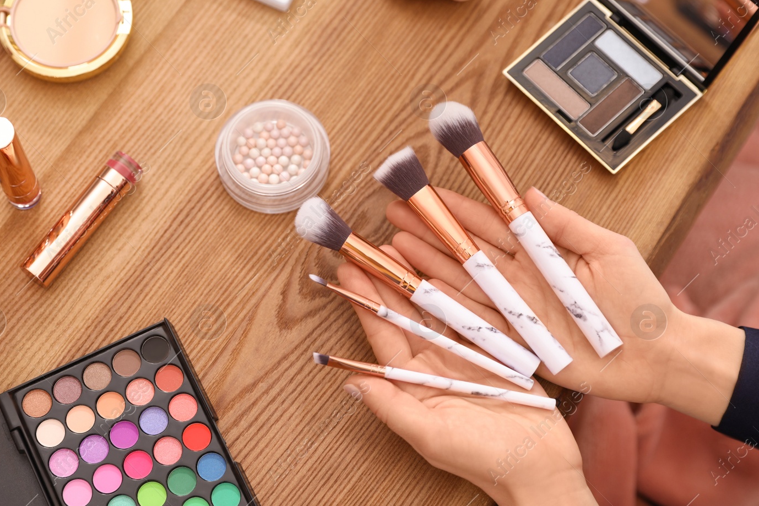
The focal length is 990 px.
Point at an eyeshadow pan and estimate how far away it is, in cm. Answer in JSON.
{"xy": [610, 106], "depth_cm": 57.2}
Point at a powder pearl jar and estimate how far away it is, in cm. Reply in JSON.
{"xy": [272, 156], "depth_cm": 56.7}
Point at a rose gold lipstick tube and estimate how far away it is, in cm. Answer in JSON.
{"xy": [81, 218], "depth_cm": 54.3}
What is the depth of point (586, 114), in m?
0.572
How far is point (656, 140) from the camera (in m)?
0.582
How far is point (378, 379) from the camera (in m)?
0.529
